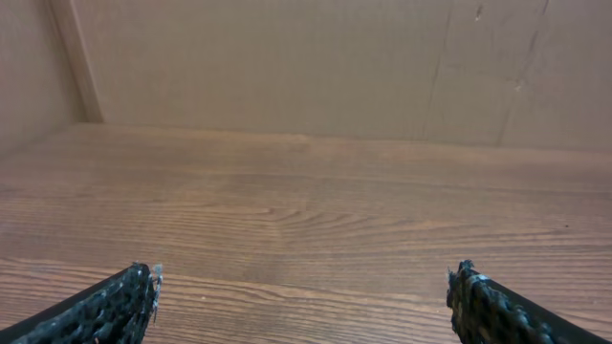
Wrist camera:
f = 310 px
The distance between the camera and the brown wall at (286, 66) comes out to 573 mm.
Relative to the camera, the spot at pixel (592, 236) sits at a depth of 370 mm.
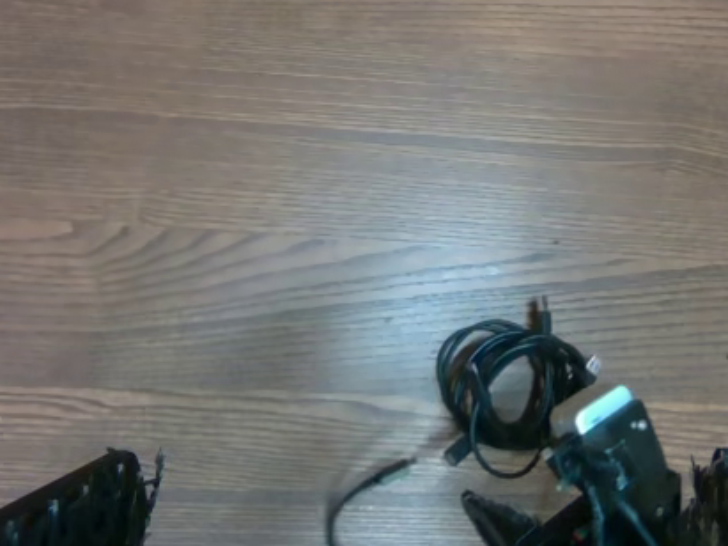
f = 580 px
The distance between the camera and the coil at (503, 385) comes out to 448 mm.
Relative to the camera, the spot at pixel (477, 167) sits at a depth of 473 mm.
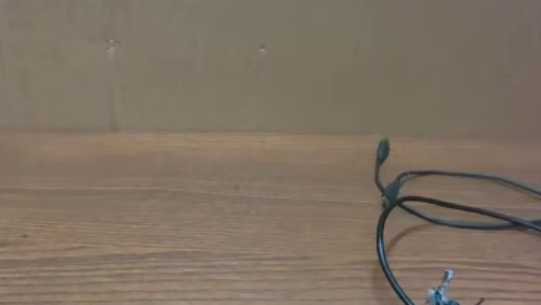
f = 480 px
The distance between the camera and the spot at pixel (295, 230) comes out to 441 mm.
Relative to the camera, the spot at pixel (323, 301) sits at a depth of 364 mm.
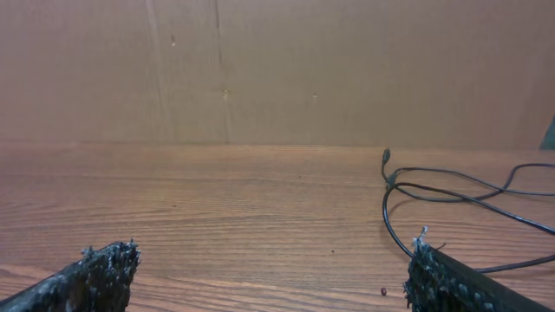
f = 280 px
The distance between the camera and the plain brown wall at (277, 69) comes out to 574 mm.
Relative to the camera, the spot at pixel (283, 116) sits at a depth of 614 mm.
